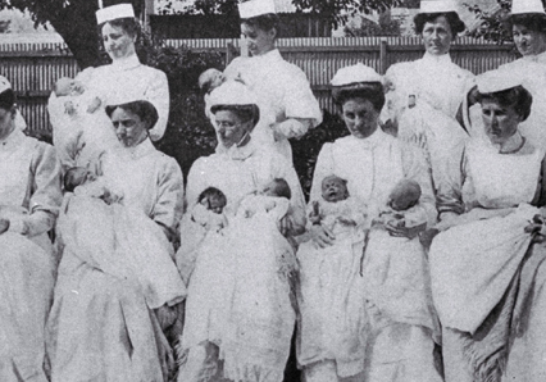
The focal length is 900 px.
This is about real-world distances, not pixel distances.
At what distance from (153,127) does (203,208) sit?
84 centimetres

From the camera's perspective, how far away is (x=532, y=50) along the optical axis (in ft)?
17.4

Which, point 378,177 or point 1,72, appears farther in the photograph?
point 1,72

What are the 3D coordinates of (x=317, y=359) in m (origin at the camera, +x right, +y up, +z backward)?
(0.21, -0.81, -4.33)

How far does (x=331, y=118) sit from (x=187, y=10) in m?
1.38

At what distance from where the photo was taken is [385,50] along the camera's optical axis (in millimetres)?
7988

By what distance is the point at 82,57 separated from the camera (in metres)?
6.59

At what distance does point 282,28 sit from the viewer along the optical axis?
672 cm

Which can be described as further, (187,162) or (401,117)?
(187,162)

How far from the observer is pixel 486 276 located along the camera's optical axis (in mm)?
4274

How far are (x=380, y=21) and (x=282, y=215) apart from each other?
3.25 meters

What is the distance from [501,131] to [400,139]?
61 centimetres

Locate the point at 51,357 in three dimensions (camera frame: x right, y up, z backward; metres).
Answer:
(-1.06, -0.80, -4.40)

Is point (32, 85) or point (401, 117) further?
point (32, 85)

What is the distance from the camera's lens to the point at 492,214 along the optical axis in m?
4.47

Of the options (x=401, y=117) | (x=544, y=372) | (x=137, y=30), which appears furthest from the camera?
(x=137, y=30)

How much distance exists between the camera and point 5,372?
4.31 m

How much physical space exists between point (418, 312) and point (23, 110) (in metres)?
4.09

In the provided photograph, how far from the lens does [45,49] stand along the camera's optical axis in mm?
7150

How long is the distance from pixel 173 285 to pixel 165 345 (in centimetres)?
30

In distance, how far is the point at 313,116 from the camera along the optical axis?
5398mm

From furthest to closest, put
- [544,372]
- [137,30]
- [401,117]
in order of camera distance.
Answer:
1. [137,30]
2. [401,117]
3. [544,372]

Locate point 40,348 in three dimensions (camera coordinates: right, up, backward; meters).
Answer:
(-1.12, -0.75, -4.40)
